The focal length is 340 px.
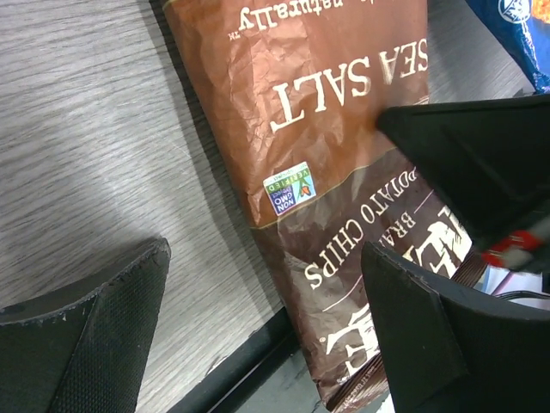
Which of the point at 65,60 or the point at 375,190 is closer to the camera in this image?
the point at 65,60

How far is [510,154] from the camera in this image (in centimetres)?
14.1

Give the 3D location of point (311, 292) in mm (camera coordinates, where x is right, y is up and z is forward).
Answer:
(18, -42, 169)

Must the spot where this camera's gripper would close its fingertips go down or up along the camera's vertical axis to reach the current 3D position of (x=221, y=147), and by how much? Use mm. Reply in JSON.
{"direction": "up", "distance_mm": 45}

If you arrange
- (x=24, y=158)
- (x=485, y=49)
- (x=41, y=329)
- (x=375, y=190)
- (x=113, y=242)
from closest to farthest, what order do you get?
(x=41, y=329) < (x=24, y=158) < (x=113, y=242) < (x=375, y=190) < (x=485, y=49)

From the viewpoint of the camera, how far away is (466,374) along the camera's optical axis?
7.3cm

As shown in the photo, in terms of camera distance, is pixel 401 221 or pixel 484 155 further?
pixel 401 221

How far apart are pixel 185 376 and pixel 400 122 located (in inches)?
6.50

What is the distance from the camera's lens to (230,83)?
0.442ft

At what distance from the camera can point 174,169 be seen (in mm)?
151

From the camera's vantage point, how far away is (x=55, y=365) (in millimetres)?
68

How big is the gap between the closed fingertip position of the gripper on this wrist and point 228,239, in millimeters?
31

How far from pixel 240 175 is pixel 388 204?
0.306 ft

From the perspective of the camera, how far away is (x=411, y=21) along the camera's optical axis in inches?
7.21

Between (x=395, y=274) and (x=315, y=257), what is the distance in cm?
6.1

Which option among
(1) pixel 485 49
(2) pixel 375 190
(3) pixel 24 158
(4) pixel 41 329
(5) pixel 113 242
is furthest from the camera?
(1) pixel 485 49

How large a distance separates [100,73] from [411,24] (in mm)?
160

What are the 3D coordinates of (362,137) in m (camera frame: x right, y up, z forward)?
(0.045, 0.037, 0.176)

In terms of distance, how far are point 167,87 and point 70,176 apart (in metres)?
0.06

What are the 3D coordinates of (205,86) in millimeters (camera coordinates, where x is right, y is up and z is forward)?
(-29, 50, 137)

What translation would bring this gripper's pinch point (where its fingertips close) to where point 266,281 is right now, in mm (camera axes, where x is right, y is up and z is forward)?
(-2, -23, 40)

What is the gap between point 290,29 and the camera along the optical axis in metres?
0.14

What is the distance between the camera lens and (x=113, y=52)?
0.13 m

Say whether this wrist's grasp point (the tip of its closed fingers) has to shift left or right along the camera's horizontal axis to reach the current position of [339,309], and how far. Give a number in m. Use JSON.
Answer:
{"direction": "right", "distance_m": 0.037}

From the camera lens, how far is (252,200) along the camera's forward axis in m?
0.15

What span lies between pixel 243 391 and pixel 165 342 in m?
0.06
